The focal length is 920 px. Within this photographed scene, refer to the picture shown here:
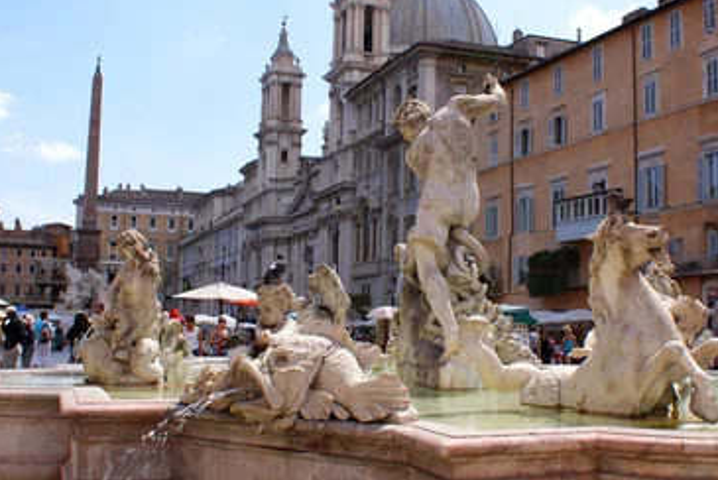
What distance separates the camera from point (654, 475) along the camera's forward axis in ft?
11.9

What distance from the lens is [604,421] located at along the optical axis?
4.73 meters

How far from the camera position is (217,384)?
484 cm

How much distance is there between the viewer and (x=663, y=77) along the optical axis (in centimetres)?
3273

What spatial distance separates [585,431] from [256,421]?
1.64 meters

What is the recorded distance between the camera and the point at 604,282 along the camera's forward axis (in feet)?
16.5

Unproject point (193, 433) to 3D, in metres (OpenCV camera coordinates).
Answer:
(-0.86, 1.02, 4.96)

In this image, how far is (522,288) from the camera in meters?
40.5

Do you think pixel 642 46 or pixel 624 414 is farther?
pixel 642 46

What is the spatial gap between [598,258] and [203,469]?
7.92ft

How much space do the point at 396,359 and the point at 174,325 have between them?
2021 mm

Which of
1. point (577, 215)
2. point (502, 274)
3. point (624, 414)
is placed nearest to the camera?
point (624, 414)

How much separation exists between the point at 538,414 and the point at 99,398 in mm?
2463

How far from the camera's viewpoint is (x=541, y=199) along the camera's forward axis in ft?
132

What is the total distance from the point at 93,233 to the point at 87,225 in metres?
0.44

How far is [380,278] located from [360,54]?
19444 mm

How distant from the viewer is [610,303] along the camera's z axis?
497 centimetres

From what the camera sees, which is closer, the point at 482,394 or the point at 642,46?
the point at 482,394

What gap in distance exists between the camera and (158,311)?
7465 millimetres

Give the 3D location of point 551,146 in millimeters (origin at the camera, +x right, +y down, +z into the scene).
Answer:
(8412, -4084, 39707)

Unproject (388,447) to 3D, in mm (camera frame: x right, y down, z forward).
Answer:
(133, 920, 4108)

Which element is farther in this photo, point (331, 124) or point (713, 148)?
point (331, 124)

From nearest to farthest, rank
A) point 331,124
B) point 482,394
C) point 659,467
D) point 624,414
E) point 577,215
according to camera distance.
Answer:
point 659,467, point 624,414, point 482,394, point 577,215, point 331,124
